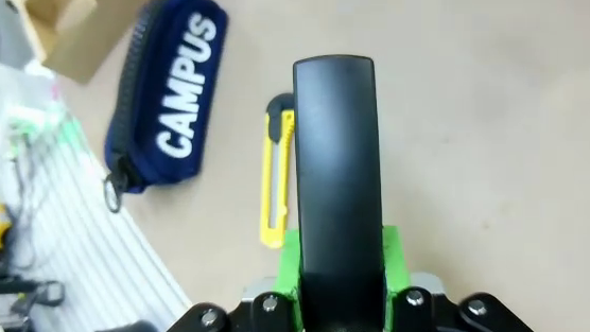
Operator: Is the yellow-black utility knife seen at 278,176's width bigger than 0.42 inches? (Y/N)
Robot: Y
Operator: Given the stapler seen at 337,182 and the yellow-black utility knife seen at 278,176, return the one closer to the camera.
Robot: the stapler
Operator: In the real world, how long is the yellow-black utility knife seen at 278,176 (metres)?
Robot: 0.146 metres
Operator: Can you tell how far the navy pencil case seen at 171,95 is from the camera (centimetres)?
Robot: 36.9 centimetres
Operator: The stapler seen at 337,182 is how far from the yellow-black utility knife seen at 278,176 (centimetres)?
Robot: 24.8 centimetres
